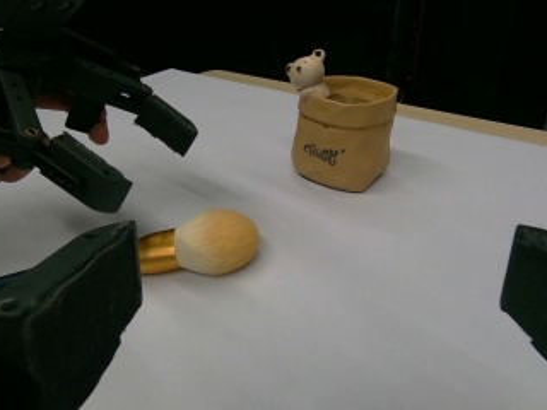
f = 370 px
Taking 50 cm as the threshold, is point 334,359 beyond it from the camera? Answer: no
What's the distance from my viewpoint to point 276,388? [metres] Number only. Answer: 0.175
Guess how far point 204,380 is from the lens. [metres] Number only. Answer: 0.182
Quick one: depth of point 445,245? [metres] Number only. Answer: 0.247
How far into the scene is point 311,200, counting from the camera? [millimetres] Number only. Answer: 305
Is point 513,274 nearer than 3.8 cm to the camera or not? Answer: no
